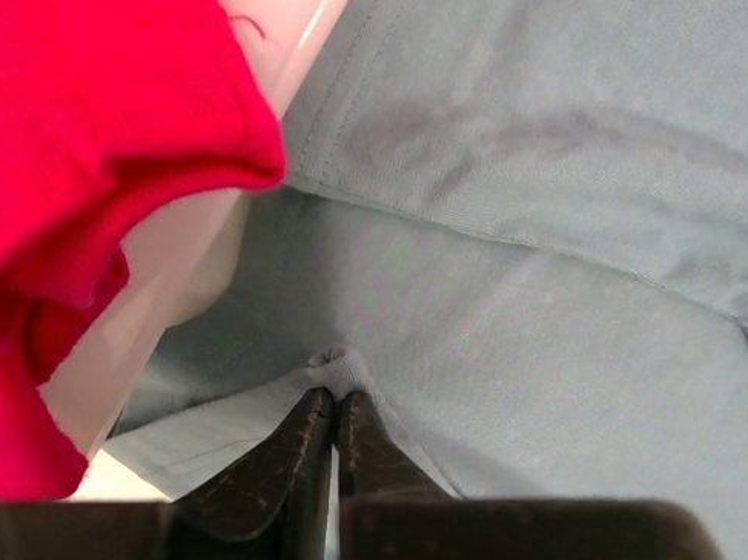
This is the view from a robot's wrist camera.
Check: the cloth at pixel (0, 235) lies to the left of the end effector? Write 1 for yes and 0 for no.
1

